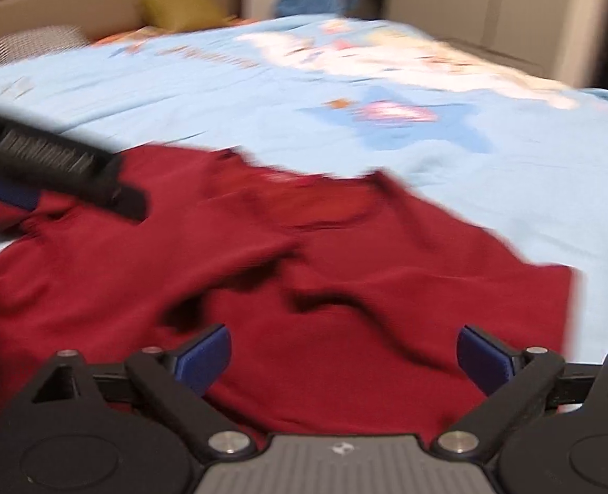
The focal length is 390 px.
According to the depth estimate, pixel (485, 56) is 2.142 m from the camera.
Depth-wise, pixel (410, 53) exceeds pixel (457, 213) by 0.716 m.
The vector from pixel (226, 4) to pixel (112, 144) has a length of 1.866 m.
